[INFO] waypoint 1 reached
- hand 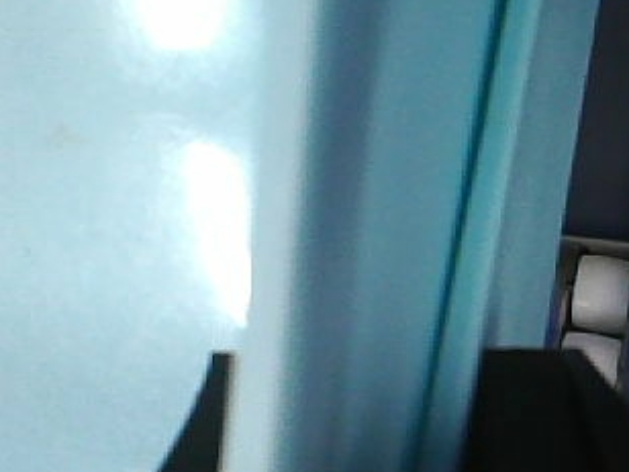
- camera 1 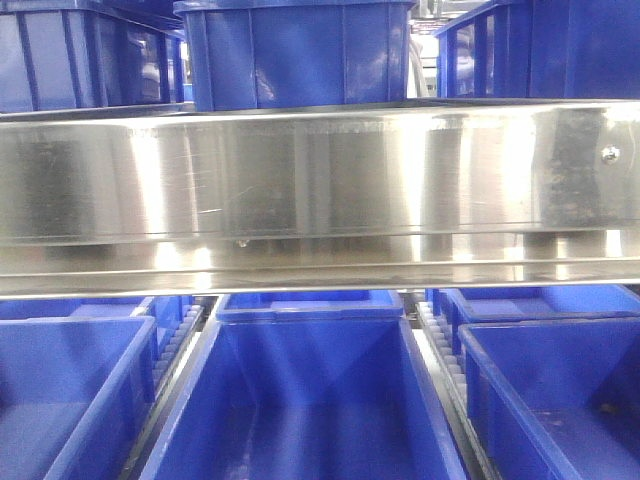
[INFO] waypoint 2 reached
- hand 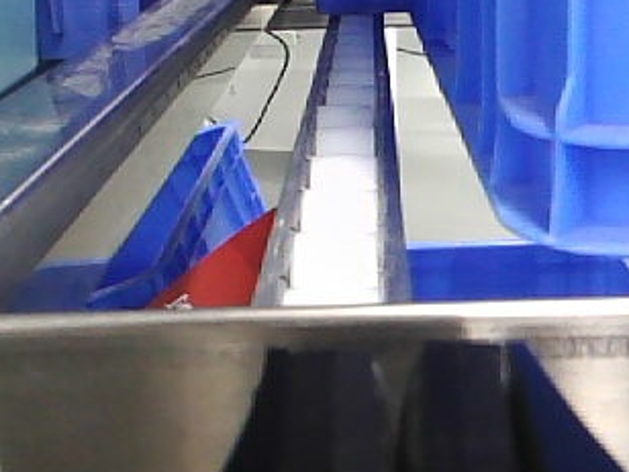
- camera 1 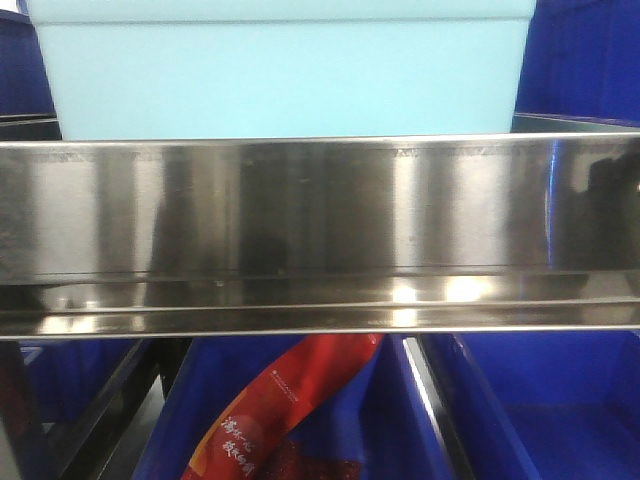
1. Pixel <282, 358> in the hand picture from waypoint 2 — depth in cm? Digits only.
10.4
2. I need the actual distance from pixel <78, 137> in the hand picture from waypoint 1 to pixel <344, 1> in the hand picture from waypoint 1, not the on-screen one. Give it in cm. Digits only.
12.3
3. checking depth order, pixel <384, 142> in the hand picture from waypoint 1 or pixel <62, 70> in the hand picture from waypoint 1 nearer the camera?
pixel <384, 142> in the hand picture from waypoint 1
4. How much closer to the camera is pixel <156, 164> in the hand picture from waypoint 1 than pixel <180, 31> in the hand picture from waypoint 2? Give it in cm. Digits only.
29.7
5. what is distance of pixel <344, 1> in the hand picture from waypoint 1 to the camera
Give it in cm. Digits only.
6.8
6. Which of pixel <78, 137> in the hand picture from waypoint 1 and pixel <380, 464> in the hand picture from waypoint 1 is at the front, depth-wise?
pixel <380, 464> in the hand picture from waypoint 1
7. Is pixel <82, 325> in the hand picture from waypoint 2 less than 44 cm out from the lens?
yes
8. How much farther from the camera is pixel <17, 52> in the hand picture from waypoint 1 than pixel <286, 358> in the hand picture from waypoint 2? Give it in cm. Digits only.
8.1
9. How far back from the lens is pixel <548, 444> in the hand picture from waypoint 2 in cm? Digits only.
8.9
